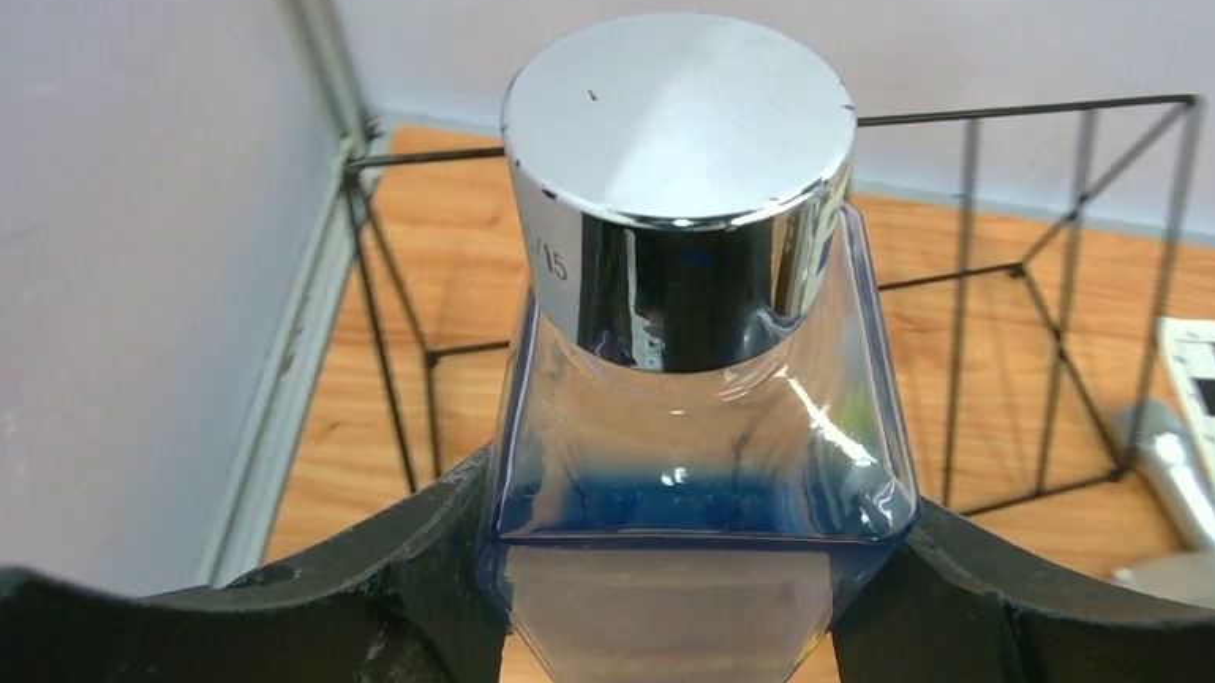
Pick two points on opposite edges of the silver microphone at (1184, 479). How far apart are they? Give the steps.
Physical size ≈ 3.8 cm
Edges: (1158, 497), (1201, 469)
Apparent size = √((1201 − 1158)² + (497 − 469)²) = 51 px
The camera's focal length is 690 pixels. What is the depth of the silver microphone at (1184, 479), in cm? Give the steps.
Depth = focal length × physical size / apparent size = 690 × 3.8 / 51 = 51.4 cm
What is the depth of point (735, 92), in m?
0.073
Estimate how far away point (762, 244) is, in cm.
6.7
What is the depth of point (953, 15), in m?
0.499
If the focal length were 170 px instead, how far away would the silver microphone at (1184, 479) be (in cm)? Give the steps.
Depth = focal length × physical size / apparent size = 170 × 3.8 / 51 = 12.7 cm
